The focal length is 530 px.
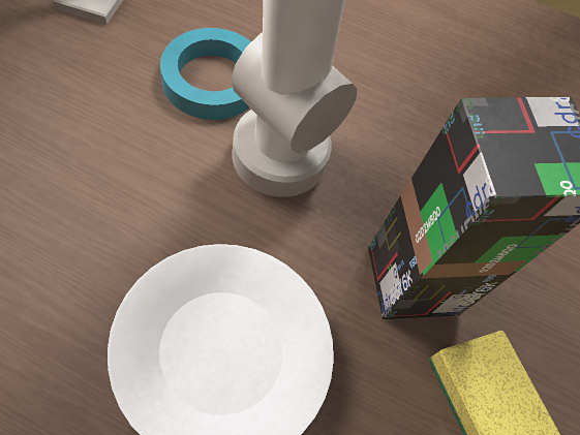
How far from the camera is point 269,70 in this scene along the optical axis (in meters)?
0.419

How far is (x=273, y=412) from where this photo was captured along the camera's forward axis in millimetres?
424

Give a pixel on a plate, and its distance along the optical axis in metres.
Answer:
(220,355), 0.446 metres

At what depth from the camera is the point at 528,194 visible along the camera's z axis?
307 mm

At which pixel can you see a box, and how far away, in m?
(486,204), 0.313 m

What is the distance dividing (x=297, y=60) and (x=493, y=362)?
0.292 m

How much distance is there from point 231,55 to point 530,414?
462 mm

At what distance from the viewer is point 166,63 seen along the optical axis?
569 mm

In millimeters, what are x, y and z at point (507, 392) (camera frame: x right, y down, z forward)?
(174, 141, 442)

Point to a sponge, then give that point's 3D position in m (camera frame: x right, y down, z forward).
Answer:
(494, 403), at (0.162, 0.148, 0.436)

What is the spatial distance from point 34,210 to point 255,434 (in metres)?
0.290

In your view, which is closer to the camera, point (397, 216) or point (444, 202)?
point (444, 202)

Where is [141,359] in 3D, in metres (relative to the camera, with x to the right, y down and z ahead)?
(-0.123, 0.116, 0.428)

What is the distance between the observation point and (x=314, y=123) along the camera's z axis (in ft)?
1.473

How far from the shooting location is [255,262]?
478mm

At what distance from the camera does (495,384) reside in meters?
0.444

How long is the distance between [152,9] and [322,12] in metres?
0.358

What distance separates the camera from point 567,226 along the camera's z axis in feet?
1.143
